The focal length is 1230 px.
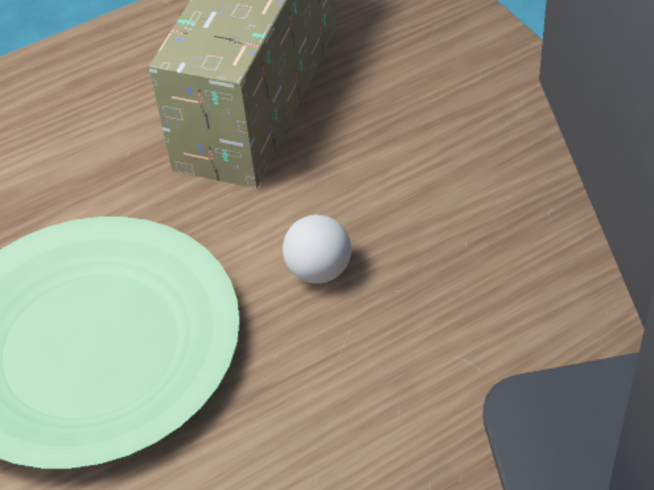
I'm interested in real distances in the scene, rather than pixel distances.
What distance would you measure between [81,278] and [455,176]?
0.256 m

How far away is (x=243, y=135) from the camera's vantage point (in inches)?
31.40

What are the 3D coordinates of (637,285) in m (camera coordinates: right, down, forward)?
(0.162, 0.021, 0.639)

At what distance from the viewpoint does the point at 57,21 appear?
242.0 cm

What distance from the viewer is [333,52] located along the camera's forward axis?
92.2cm

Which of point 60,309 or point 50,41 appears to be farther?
point 50,41

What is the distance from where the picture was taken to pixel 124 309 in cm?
77.1

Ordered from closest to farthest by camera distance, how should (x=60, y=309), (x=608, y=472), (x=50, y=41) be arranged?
1. (x=608, y=472)
2. (x=60, y=309)
3. (x=50, y=41)

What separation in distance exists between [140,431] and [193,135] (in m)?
0.211

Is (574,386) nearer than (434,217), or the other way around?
(574,386)

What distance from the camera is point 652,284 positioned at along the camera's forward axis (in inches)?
24.23

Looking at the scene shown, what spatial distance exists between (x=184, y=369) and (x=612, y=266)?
275 millimetres

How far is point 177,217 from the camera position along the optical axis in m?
0.824

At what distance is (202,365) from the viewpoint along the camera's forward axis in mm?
730

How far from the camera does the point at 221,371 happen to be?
28.39 inches

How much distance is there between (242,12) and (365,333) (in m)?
0.227

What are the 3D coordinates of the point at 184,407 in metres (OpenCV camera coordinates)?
(-0.081, 0.093, 0.709)
